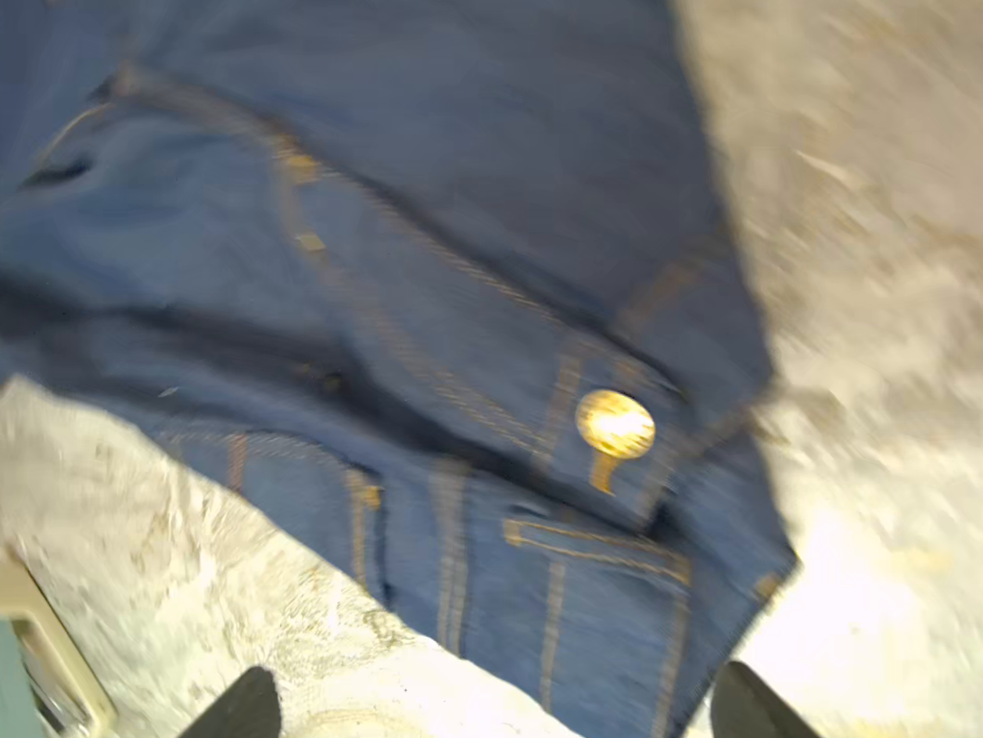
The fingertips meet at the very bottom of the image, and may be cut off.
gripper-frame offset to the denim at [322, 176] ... left by 7.6 cm, up by 6.7 cm, forward by 17.0 cm
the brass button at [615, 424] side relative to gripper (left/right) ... right
